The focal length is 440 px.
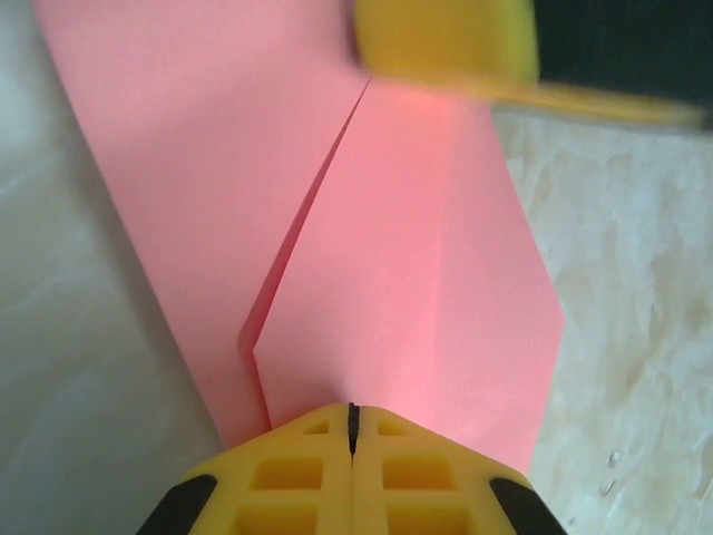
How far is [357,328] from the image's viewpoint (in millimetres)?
96

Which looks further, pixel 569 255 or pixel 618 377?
pixel 618 377

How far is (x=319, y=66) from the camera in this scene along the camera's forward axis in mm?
89

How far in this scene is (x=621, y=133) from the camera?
154 mm

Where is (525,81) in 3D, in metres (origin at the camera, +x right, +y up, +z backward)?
(0.026, 0.028, -0.065)

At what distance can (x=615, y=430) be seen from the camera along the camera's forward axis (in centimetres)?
16.2

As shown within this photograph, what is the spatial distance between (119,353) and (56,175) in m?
0.030

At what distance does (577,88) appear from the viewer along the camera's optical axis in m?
0.063

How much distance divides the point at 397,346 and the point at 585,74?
6.5 centimetres

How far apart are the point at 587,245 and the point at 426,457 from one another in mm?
107

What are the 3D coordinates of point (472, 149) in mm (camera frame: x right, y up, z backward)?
(32, 32, -114)

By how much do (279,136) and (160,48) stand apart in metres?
0.024

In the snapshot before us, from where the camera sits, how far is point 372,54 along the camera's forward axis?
0.088 metres

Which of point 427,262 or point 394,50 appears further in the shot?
point 427,262

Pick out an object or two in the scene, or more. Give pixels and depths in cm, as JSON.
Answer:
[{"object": "paper", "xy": [423, 279], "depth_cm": 10.7}]

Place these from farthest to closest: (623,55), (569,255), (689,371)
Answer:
(689,371)
(569,255)
(623,55)

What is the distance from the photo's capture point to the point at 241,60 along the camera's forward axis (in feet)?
0.263

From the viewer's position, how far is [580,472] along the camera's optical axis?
0.150m
